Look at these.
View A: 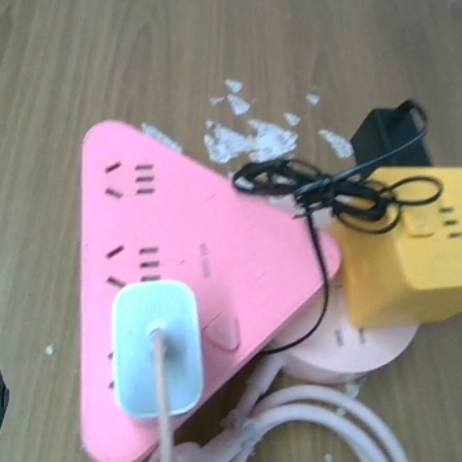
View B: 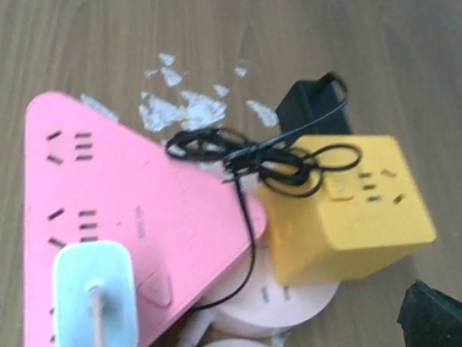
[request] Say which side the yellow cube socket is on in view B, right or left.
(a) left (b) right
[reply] (b) right
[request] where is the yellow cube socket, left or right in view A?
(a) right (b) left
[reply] (a) right
